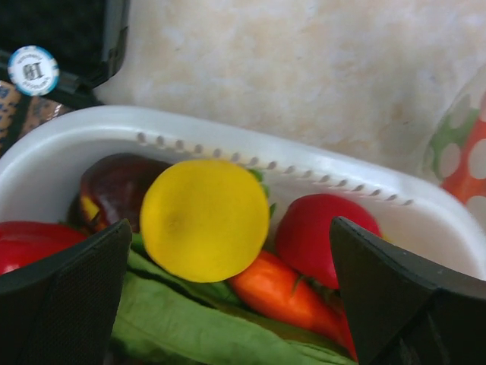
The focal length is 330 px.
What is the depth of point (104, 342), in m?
0.115
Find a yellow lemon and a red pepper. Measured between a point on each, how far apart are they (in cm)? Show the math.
Yellow lemon: pixel (206, 209), depth ≈ 17.8 cm
Red pepper: pixel (13, 243), depth ≈ 17.2 cm
Difference across the image ≈ 10.4 cm
Depth difference = 17.8 - 17.2 = 0.6 cm
Total distance = √(difference across the image² + depth difference²) = √(10.4² + 0.6²) = 10.4 cm
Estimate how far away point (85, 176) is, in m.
0.225
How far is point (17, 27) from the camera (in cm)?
27.4
